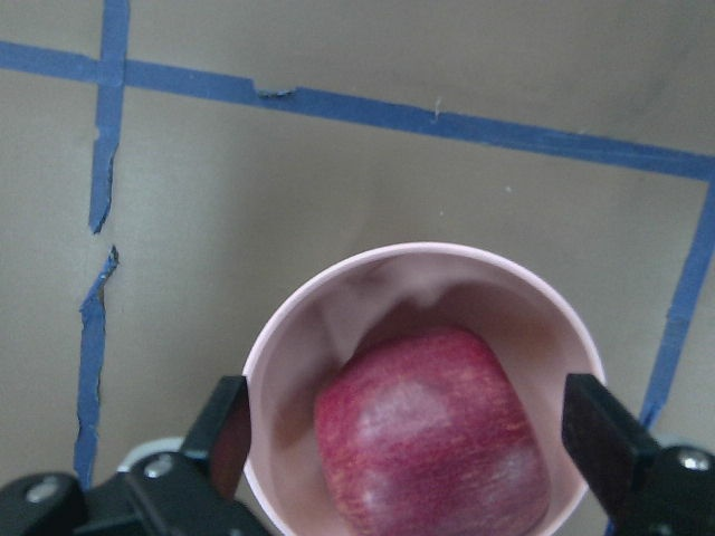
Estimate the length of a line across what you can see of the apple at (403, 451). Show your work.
Actual size ≈ 6.5 cm
Endpoints: (324, 474), (527, 417)
Apparent size = sqrt((527 - 324)^2 + (474 - 417)^2) = 211 px
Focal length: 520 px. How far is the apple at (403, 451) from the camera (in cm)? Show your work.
Depth = focal length * actual size / apparent size = 520 * 6.5 / 211 = 16.0 cm
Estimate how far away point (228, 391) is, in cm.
13.4
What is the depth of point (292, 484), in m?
0.180
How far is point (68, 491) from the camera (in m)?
0.093
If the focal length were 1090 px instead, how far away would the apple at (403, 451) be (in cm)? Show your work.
Depth = focal length * actual size / apparent size = 1090 * 6.5 / 211 = 33.6 cm
